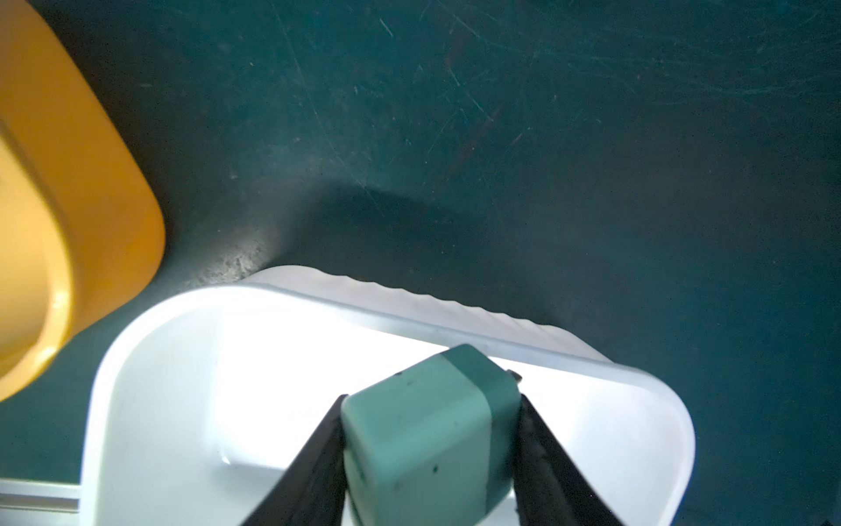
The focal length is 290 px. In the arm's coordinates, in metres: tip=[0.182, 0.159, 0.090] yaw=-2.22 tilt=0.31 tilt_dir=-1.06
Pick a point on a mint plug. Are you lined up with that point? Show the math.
Mint plug: pixel (423, 437)
Spot straight below the gripper: (421, 418)
Gap right in the picture ≈ -0.002 m
Gap up in the picture ≈ 0.013 m, ignoring height (the point only appears below the landing spot because of the viewpoint)
Picture right, in the arm's axes = (cos(yaw), sin(yaw)) = (cos(-2.22), sin(-2.22)) = (-0.605, -0.797)
Picture up, in the arm's axes = (-sin(yaw), cos(yaw)) = (0.797, -0.605)
Move = gap right × picture right + gap up × picture up = -0.002 × (-0.605, -0.797) + 0.013 × (0.797, -0.605) = (0.012, -0.006) m
New position = tip + move = (0.182, 0.159) + (0.012, -0.006) = (0.194, 0.153) m
Distance to move = √(0.012² + (-0.006)²) = 0.013 m
Lined up (within 0.02 m)? 0.013 < 0.02, so yes
